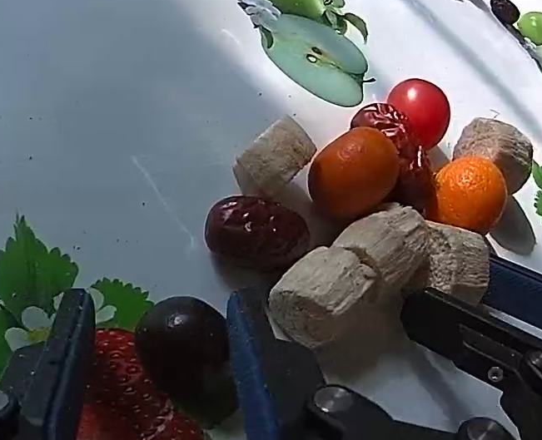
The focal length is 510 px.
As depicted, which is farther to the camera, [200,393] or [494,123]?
[494,123]

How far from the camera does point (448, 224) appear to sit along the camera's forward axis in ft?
0.617

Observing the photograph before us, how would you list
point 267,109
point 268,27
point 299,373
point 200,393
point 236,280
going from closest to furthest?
point 299,373
point 200,393
point 236,280
point 267,109
point 268,27

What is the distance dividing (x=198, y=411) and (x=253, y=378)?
49 millimetres

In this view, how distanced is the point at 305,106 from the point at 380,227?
74 mm

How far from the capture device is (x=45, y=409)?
7.4cm

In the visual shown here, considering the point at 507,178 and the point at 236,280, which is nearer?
the point at 236,280

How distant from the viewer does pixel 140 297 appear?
140mm

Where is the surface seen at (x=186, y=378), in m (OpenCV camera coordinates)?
(-0.020, 0.040, 0.123)

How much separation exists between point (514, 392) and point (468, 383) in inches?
1.99

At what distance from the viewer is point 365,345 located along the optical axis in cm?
16.7

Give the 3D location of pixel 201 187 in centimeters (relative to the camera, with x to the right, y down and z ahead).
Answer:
(-2.3, -1.1, 16.6)

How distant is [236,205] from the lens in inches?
5.82

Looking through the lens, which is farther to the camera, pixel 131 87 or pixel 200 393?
pixel 131 87

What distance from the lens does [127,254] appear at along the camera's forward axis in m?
0.144

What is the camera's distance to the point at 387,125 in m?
0.187

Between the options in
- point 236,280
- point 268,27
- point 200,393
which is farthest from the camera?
point 268,27

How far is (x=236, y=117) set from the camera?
0.188 metres

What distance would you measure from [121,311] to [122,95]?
0.078 metres

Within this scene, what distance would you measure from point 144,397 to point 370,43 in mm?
208

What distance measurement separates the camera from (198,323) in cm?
12.2

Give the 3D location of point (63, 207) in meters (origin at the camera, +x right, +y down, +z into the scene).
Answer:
(-0.060, -0.003, 0.141)

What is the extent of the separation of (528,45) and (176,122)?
13.26 inches
